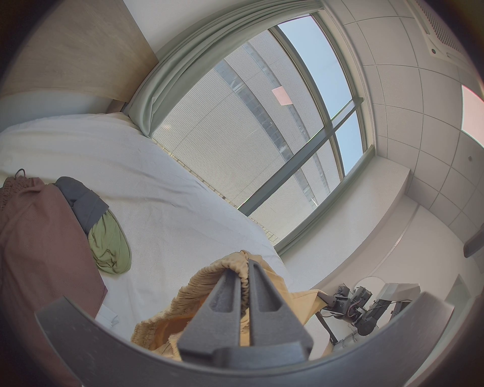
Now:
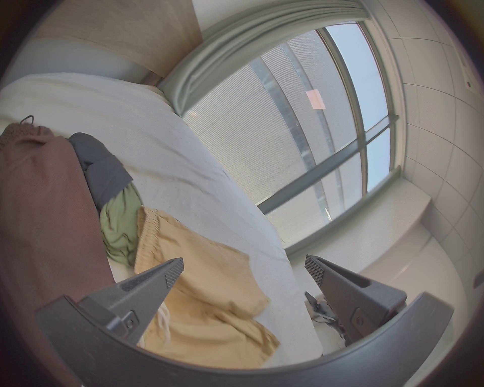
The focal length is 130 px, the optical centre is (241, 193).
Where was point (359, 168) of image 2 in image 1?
[332, 154]
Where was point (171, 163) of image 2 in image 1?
[142, 185]
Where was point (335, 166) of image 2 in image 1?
[308, 156]
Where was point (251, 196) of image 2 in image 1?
[233, 199]
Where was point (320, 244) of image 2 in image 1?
[310, 232]
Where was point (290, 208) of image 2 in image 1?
[272, 204]
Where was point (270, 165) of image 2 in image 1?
[245, 166]
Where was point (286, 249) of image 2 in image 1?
[278, 243]
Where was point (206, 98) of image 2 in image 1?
[172, 114]
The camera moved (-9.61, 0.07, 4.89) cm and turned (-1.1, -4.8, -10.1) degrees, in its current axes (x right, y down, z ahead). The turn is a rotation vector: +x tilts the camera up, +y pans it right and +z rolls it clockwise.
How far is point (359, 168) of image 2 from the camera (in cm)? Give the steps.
Same point in image 1: (332, 154)
Lens distortion: too large to triangulate
Depth by eye ≈ 144.0 cm
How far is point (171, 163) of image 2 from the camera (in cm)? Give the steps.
Same point in image 1: (142, 185)
Lens distortion: too large to triangulate
Depth by eye ≈ 43.2 cm
